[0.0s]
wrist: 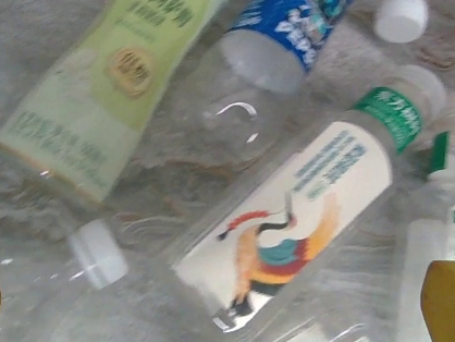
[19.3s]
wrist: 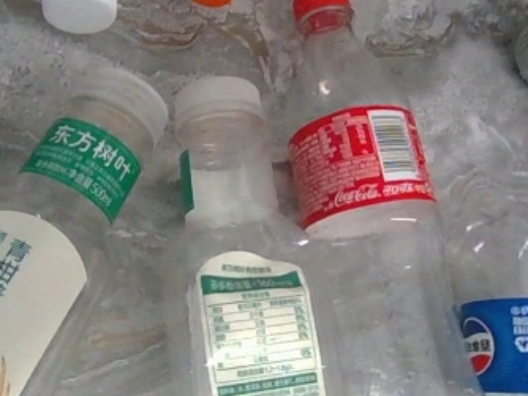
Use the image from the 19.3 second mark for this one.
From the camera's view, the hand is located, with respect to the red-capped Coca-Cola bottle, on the left.
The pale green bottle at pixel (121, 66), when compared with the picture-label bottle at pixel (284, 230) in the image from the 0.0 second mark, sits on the left.
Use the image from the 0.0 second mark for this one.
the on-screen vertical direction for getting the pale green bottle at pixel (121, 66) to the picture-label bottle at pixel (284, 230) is down
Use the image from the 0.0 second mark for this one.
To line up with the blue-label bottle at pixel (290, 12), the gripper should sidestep right.
